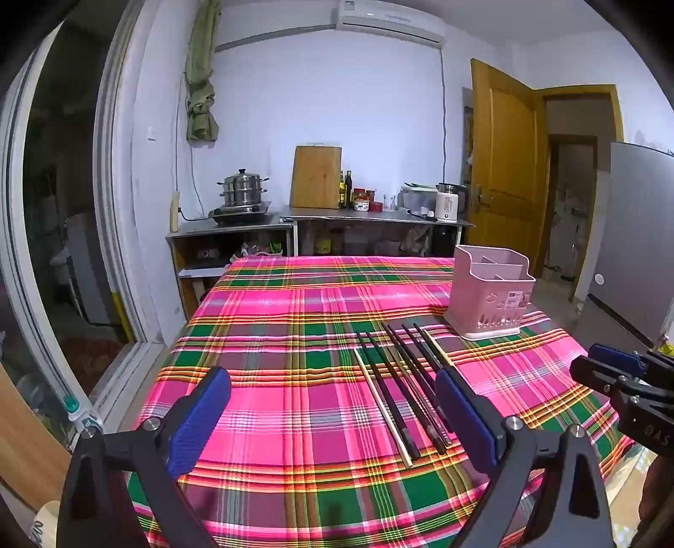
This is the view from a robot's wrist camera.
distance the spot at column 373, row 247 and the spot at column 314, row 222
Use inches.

They're about 18.0in apart.

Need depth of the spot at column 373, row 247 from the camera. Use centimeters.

Around 181.1cm.

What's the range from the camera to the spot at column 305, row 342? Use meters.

0.393m.

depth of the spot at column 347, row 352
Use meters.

Around 0.374m.

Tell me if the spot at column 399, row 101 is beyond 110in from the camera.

no

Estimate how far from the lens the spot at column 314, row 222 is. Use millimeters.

It's about 1644mm away.

